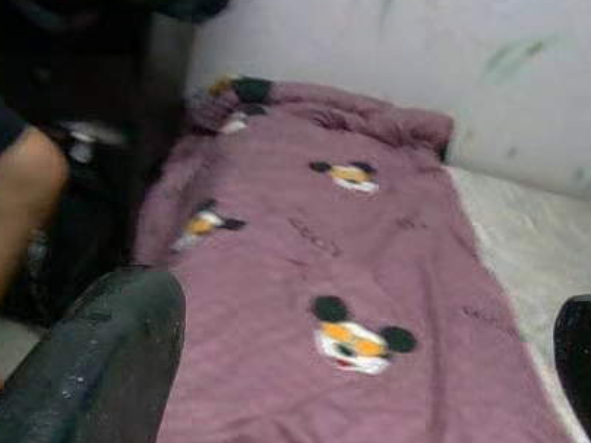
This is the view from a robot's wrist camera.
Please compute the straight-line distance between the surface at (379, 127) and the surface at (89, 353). 1218 mm.
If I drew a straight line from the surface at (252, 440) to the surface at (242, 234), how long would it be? 361 mm.
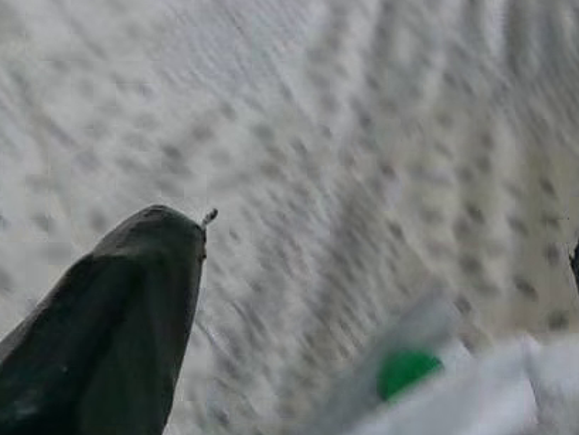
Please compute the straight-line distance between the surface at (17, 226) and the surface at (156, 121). 62 mm.
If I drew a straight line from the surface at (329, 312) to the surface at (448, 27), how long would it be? 175 mm.
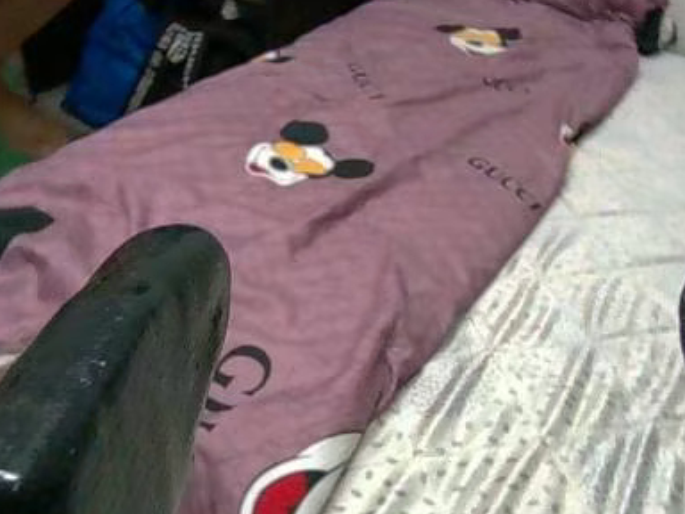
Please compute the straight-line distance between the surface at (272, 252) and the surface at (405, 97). 379 mm.
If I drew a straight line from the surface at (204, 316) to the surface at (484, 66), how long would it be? 981 mm.
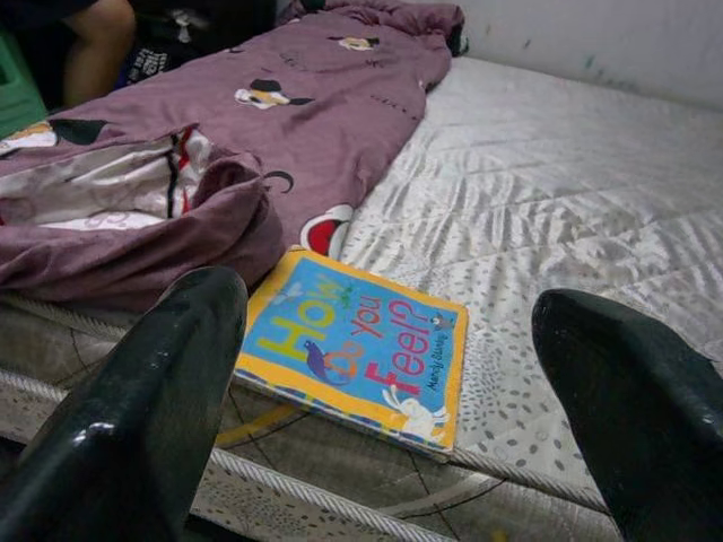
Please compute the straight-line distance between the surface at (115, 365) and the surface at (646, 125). 1235 mm.
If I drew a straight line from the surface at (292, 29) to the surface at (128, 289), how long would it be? 1039 mm.
